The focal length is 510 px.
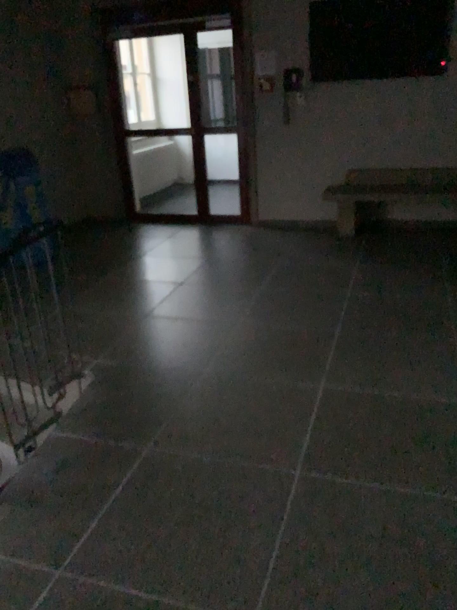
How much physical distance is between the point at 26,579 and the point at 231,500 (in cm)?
75

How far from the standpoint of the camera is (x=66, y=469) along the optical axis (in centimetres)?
221

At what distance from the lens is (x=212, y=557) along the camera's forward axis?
5.72 ft

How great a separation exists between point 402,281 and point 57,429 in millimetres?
2762

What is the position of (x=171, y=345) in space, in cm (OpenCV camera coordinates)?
(-35, 30, 322)

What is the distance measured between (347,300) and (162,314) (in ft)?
4.41

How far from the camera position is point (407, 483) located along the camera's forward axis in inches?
78.7

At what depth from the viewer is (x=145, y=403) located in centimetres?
266

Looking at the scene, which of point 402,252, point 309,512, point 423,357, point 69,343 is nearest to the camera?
point 309,512

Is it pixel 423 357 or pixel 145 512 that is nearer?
pixel 145 512

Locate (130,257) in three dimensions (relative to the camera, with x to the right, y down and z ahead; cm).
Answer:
(-93, -40, 495)

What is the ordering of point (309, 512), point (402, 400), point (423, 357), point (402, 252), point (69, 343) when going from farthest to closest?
point (402, 252) → point (69, 343) → point (423, 357) → point (402, 400) → point (309, 512)

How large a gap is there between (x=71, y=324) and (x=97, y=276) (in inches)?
38.7

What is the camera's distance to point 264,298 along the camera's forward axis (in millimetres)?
3836

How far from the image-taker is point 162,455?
2260 millimetres

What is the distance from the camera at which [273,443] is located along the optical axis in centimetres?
228

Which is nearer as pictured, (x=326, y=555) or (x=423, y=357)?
(x=326, y=555)

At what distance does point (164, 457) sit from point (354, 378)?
3.62 feet

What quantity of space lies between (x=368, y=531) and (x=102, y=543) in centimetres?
94

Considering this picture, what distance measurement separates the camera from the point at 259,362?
296 centimetres

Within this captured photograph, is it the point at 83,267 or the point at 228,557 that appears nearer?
the point at 228,557

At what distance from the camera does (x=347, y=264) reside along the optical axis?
14.5 feet

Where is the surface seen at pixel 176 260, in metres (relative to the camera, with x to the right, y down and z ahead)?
(-0.48, -0.36, 4.77)
